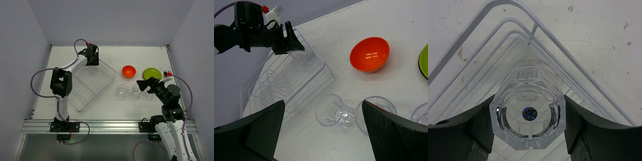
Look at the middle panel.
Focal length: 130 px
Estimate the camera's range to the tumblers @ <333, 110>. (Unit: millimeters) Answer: 426
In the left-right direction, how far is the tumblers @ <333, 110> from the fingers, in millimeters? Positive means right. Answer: +33
